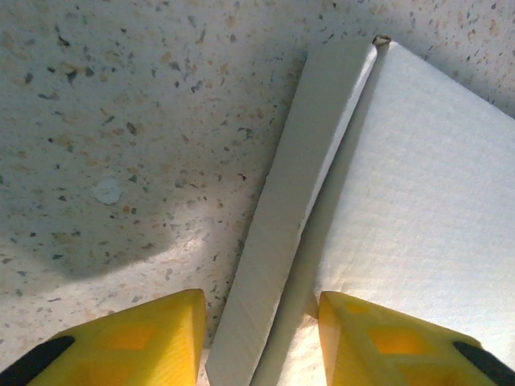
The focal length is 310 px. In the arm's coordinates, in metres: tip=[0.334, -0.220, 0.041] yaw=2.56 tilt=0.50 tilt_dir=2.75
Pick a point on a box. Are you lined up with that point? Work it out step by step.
Box: at (408, 233)
Where the gripper would land: (224, 257)
Gap right in the image ≈ 0.055 m
Gap up in the image ≈ 0.013 m
Image right, in the arm's axes = (cos(yaw), sin(yaw)) = (cos(2.56), sin(2.56)) = (-0.836, 0.549)
Image up, in the arm's axes = (-sin(yaw), cos(yaw)) = (-0.549, -0.836)
Move = gap right * image right + gap up * image up = 0.055 * (-0.836, 0.549) + 0.013 * (-0.549, -0.836) = (-0.053, 0.019) m
Target = tip + move = (0.334, -0.220) + (-0.053, 0.019) = (0.281, -0.201) m
Length of the move = sqrt((-0.053)^2 + 0.019^2) = 0.056 m
Lined up (within 0.02 m)? 0.056 >= 0.02, so no
